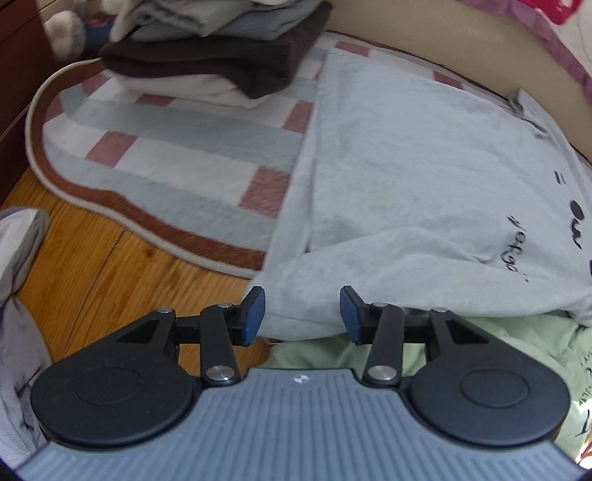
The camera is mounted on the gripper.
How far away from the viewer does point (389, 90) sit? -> ~37.0 cm
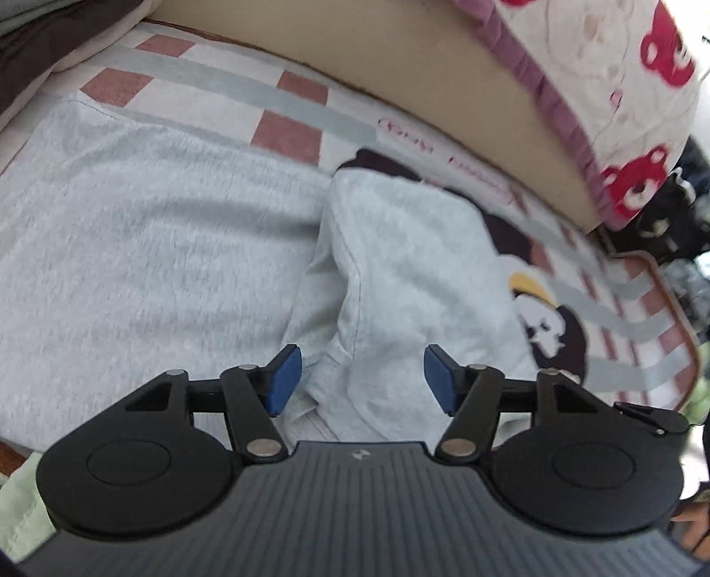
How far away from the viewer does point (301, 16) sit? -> ~33.7 cm
